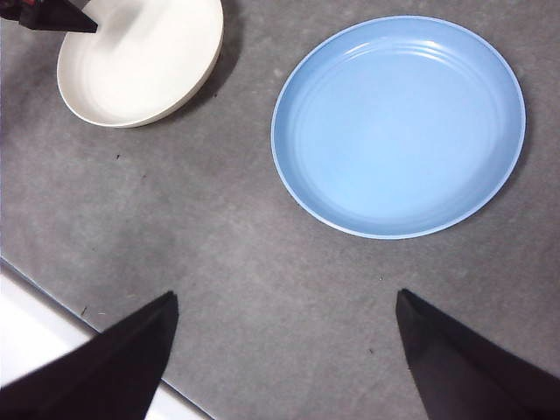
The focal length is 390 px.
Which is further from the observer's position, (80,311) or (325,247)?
(80,311)

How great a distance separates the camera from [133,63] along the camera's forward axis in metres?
0.442

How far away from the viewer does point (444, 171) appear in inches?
12.55

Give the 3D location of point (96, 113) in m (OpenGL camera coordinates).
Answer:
(-0.200, 0.101, -0.417)

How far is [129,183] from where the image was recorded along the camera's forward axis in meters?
0.403

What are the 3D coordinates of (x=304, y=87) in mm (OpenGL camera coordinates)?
(16, 112, -366)

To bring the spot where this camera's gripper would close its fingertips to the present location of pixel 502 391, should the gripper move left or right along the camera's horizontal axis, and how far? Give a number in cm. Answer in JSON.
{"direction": "right", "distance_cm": 3.8}

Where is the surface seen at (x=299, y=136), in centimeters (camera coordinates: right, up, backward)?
(1.2, 6.6, -35.9)

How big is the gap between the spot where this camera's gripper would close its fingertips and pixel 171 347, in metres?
0.037

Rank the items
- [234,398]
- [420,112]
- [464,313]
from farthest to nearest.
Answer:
[420,112] → [234,398] → [464,313]

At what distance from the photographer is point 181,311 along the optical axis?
0.349 m

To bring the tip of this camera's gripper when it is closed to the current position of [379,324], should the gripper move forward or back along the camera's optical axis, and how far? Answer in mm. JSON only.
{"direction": "forward", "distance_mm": 182}

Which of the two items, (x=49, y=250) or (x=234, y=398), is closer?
(x=234, y=398)

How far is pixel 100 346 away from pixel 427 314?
79 millimetres

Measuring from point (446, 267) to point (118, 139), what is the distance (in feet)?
1.138

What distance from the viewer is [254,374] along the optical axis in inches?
12.53

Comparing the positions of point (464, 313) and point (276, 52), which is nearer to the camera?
point (464, 313)

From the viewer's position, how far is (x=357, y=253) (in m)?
0.324

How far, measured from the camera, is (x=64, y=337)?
0.371 m

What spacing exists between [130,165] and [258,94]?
0.151m

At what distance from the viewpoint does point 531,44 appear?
1.105ft

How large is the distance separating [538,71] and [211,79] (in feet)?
0.990

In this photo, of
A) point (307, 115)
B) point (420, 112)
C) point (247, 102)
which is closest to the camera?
point (420, 112)

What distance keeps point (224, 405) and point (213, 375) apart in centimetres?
2.4

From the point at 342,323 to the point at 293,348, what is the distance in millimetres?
44

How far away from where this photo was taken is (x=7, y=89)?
0.492 metres

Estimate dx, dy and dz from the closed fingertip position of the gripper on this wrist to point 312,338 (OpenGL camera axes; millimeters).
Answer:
(20, -73, -191)
